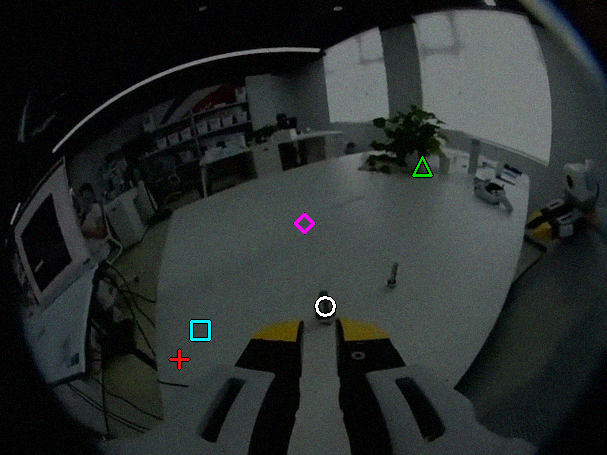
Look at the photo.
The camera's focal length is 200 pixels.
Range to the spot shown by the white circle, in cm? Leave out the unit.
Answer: 29
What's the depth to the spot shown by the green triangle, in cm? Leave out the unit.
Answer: 96
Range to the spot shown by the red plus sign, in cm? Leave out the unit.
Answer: 25
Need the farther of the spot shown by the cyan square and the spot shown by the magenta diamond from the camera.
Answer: spot shown by the magenta diamond
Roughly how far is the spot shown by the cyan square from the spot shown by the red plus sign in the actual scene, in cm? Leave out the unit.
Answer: 8
